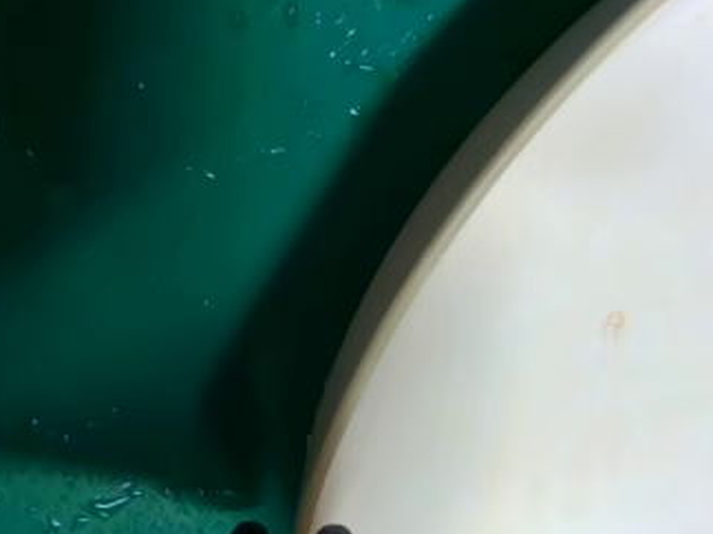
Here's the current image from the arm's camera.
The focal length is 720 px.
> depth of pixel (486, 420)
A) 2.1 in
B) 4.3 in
B
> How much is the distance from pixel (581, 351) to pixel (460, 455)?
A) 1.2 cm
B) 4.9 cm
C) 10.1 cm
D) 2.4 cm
D
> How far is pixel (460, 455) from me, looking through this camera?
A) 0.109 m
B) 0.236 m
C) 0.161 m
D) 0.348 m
A
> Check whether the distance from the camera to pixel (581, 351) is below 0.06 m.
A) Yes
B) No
B
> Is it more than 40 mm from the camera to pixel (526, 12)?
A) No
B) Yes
B
